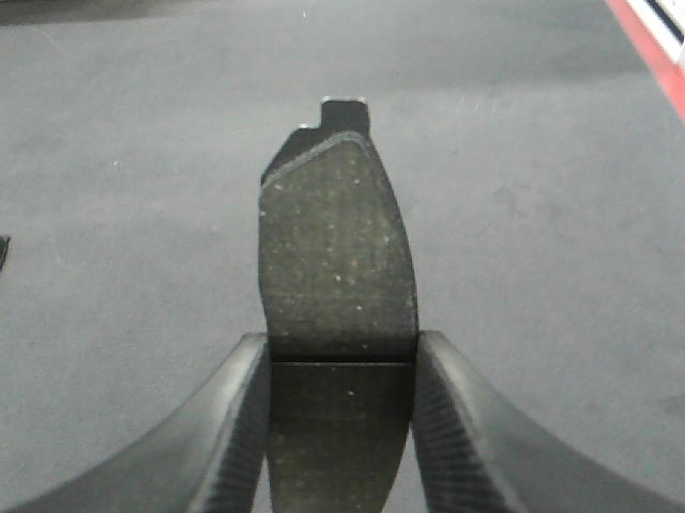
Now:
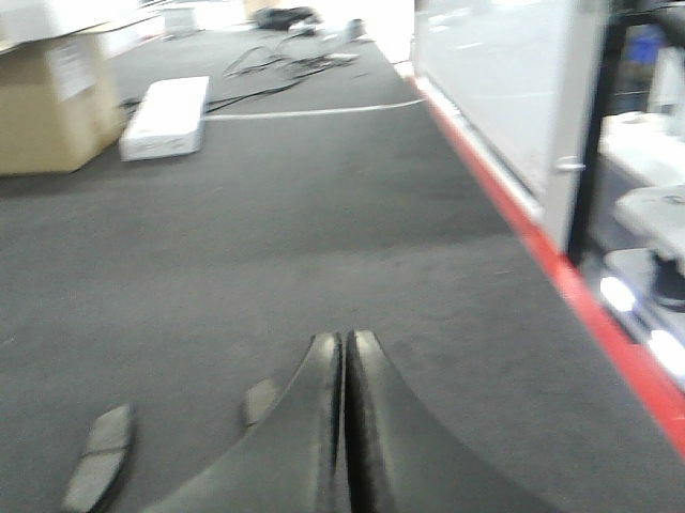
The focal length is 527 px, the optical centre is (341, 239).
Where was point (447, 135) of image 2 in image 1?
out of view
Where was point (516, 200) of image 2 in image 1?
[654, 34]
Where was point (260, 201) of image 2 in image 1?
[353, 28]
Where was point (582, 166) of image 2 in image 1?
out of view
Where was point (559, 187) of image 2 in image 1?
out of view
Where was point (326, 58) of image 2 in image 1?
out of view
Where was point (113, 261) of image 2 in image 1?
[206, 89]
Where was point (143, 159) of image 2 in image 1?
out of view
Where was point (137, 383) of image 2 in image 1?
[237, 211]
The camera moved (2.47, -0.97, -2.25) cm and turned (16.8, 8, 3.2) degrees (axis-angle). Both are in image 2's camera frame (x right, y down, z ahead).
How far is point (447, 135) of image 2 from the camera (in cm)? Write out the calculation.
Match in image 1: out of view, so can't triangulate
Depth by eye ≈ 112.7 cm
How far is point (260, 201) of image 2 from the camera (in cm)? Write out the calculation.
Match in image 1: (353, 28)
Lens distortion: small
Without the rotation = (353, 28) rotated by (-16.8, -8, -3.2) degrees = (273, 194)
Shift in x = 273 - 260 = 13 px
Pixels from centre = 273 - 341 = -68 px
Depth = (focal length * move right - pixels from centre * move ahead) / shift = (527 * 2.47 - (-68) * (-2.25)) / 13 = (1301.69 - 153) / 13 = 1148.69 / 13 = 88.4 cm
